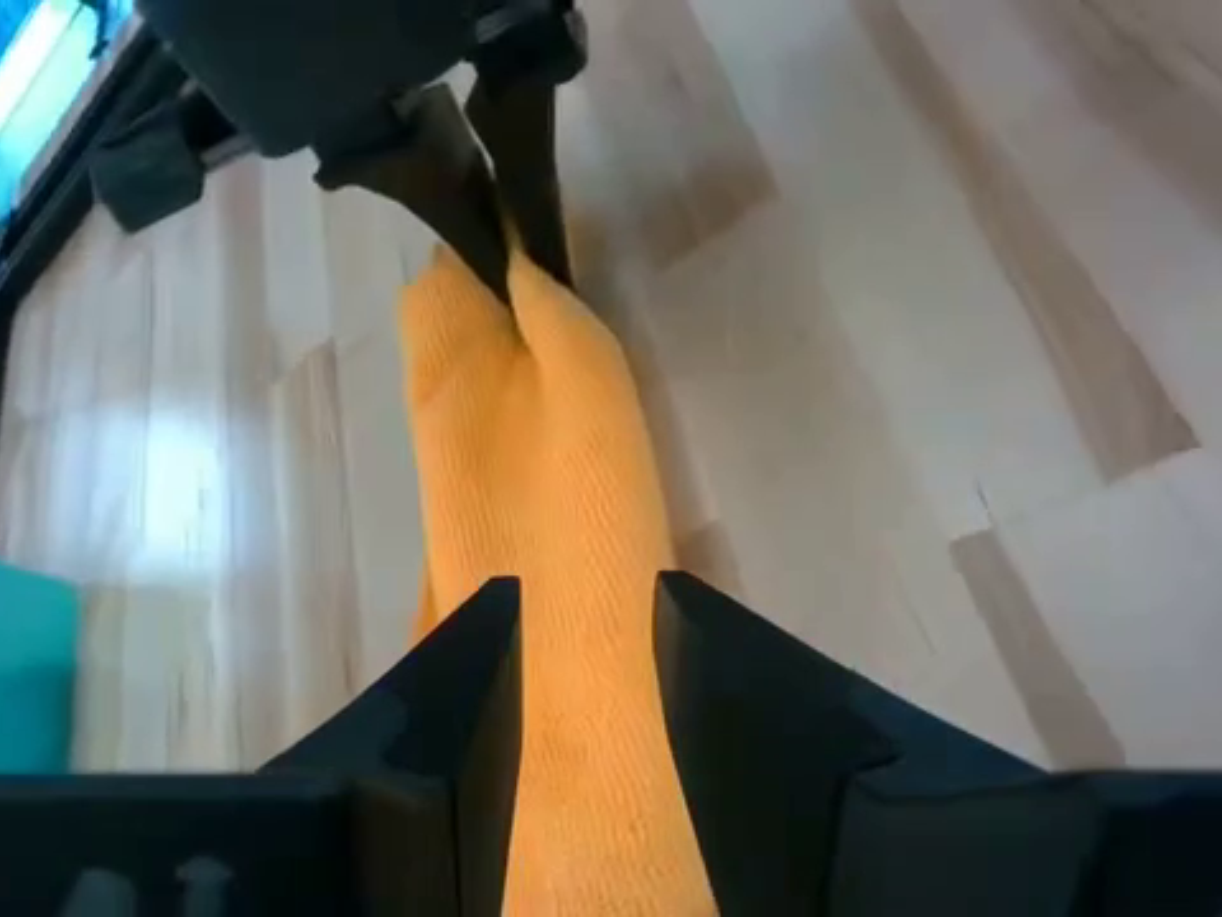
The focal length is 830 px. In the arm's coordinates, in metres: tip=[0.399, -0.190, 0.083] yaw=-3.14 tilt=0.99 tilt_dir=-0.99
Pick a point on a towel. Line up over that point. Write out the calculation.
Towel: at (538, 485)
Where the gripper would land: (835, 692)
Offset right in the picture ≈ -0.064 m
Offset up in the picture ≈ 0.059 m
Picture right, in the arm's axes = (cos(yaw), sin(yaw)) = (cos(-3.14), sin(-3.14)) = (-1.000, -0.002)
Picture up, in the arm's axes = (-sin(yaw), cos(yaw)) = (0.002, -1.000)
Move = offset right * picture right + offset up * picture up = -0.064 * (-1.000, -0.002) + 0.059 * (0.002, -1.000) = (0.064, -0.059) m
Target = tip + move = (0.399, -0.190) + (0.064, -0.059) = (0.463, -0.249) m
Distance to move = sqrt(0.064^2 + (-0.059)^2) = 0.087 m
Lined up before moving (within 0.02 m)? 0.087 >= 0.02, so no
